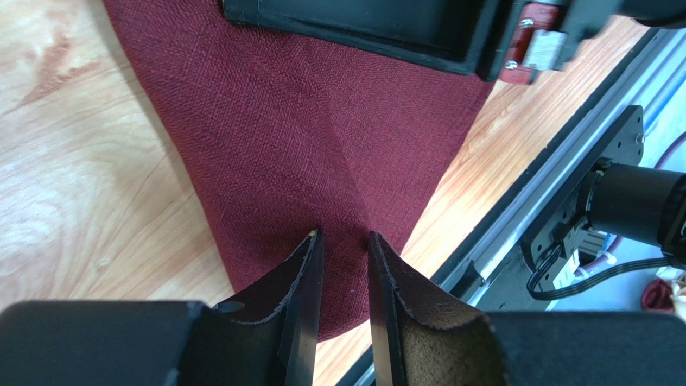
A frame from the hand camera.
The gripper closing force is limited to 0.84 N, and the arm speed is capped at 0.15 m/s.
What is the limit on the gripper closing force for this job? 0.84 N
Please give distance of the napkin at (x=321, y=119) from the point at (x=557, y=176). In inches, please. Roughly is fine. 10 in
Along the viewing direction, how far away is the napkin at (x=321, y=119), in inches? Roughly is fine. 6 in
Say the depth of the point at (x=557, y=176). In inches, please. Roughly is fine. 12 in
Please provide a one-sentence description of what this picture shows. A wrist-mounted camera view shows black gripper fingers over a dark red cloth on a light wood-grain surface, with other black robotic equipment at the top and right.
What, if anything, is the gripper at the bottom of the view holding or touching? The gripper appears to be touching or pinching the dark red cloth between its fingertips.
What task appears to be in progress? Handling a cloth, possibly folding it.
